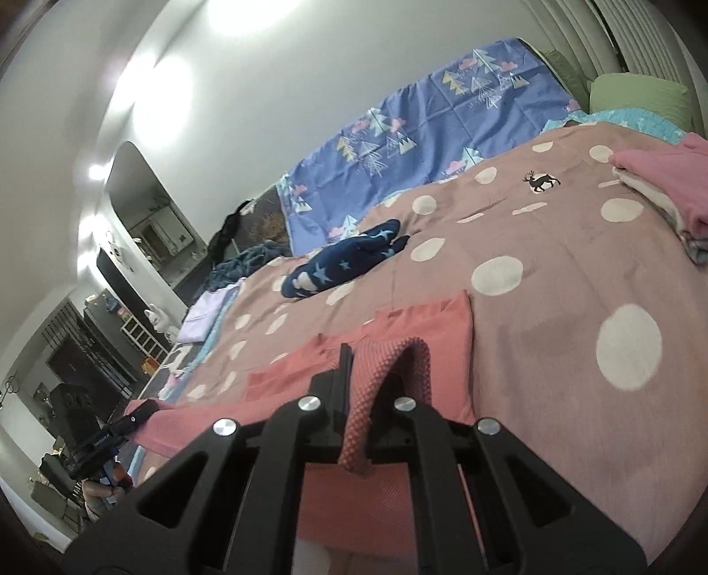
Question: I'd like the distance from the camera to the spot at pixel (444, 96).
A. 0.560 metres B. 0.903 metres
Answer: B. 0.903 metres

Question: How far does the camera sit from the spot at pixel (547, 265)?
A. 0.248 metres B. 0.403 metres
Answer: A. 0.248 metres

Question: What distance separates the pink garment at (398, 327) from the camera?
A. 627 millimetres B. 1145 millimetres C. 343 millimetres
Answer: C. 343 millimetres

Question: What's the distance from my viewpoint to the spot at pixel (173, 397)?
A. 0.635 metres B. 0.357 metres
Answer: A. 0.635 metres

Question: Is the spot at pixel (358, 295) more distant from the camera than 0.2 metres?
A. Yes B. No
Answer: A. Yes

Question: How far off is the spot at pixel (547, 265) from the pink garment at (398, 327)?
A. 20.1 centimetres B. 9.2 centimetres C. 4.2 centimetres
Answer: A. 20.1 centimetres

